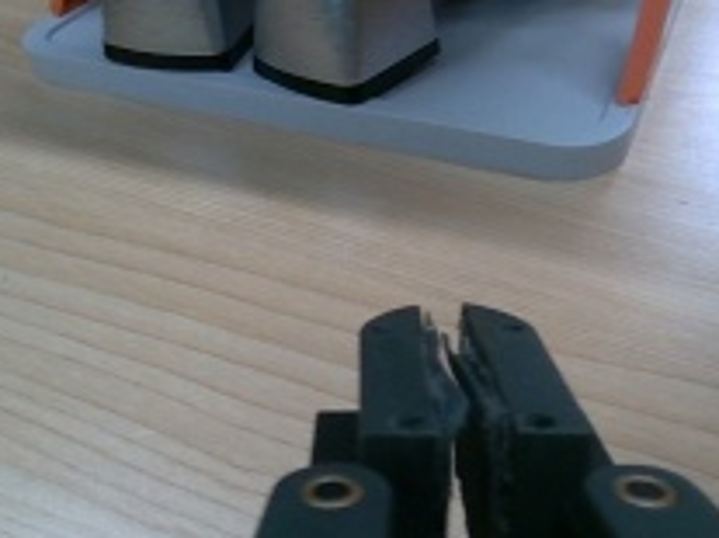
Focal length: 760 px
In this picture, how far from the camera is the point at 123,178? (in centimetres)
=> It's roughly 25.2 centimetres from the lens.
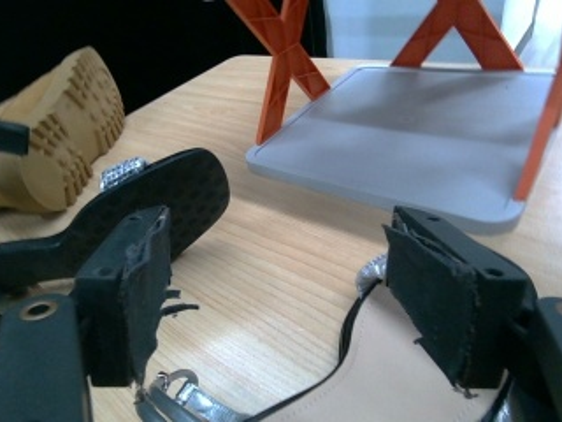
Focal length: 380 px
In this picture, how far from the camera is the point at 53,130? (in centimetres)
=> It's roughly 38.8 centimetres from the lens.
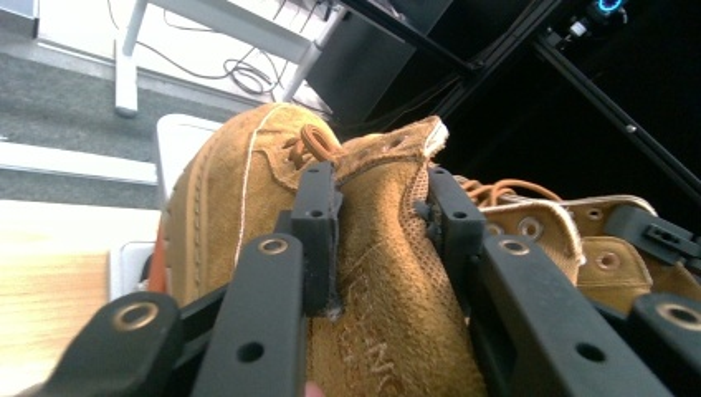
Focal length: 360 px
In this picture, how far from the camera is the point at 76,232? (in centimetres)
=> It's roughly 33.4 centimetres from the lens.
